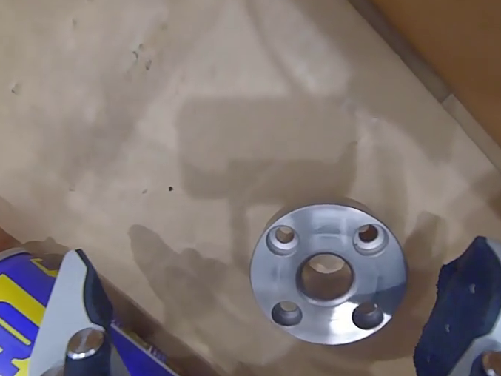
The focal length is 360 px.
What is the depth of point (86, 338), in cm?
8.4
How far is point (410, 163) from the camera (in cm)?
13.1
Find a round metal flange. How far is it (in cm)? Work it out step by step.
Pixel: (328, 270)
Edge pixels: (250, 274), (406, 274)
Apparent span = 406 − 250 = 156 px
True span ≈ 5.4 cm
Distance from the camera = focal length × true span ÷ apparent span = 360 × 5.4 ÷ 156 = 12.5 cm
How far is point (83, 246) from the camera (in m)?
0.165
